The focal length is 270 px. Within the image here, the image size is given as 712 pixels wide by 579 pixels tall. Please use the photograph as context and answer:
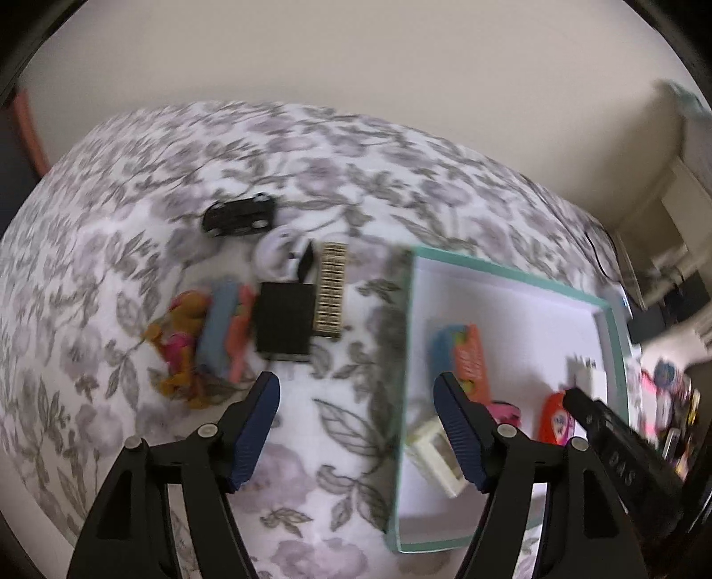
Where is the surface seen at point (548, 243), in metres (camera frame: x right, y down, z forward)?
(0.266, -0.086, 0.299)

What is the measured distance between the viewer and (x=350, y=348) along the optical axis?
0.202m

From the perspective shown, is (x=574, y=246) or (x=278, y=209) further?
(x=574, y=246)

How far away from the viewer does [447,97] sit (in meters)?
0.319

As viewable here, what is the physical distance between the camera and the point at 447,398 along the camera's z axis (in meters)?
0.098

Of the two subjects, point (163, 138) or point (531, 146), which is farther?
point (531, 146)

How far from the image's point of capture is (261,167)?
27.7 cm

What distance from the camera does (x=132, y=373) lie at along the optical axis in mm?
162

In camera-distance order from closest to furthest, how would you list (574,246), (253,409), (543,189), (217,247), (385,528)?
(253,409) < (385,528) < (217,247) < (574,246) < (543,189)

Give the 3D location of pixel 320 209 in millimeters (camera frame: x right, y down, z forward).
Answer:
(-33, -93, 249)

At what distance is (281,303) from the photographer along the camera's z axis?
7.08 inches

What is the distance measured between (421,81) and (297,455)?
0.491m

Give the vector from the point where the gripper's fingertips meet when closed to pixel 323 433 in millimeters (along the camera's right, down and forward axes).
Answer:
(-21, 52, 42)

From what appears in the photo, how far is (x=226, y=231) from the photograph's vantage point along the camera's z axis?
0.216 metres

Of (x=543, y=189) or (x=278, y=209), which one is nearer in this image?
(x=278, y=209)

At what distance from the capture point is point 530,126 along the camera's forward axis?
0.313m

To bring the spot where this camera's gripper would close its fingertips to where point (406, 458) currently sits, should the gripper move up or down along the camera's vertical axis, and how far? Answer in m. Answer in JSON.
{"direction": "down", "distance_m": 0.072}

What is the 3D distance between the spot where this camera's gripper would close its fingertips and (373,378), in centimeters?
6.8

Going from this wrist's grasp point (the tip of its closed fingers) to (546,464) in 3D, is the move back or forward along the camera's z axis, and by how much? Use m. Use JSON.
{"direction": "back", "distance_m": 0.074}

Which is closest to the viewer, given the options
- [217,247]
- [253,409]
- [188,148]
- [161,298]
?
[253,409]

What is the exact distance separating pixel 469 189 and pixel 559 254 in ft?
0.506

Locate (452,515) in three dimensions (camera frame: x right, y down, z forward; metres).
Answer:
(0.073, 0.157, 0.151)

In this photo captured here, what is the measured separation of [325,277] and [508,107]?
0.413m

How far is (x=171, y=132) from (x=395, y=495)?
1.798 ft

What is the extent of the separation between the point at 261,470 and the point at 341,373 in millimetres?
91

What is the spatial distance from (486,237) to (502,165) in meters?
0.214

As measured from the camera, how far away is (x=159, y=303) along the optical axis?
0.626 ft
